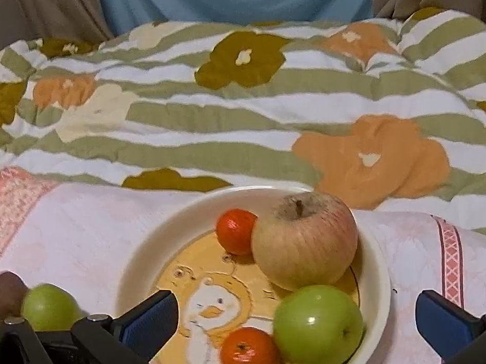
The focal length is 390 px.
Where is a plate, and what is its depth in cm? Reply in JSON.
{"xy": [180, 257], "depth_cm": 31.0}
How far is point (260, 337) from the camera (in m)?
0.223
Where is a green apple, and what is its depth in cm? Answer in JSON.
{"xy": [318, 324], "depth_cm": 20.6}
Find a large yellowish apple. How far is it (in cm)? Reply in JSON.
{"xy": [303, 243], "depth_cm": 23.8}
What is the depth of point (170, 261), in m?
0.307
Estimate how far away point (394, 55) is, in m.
0.944
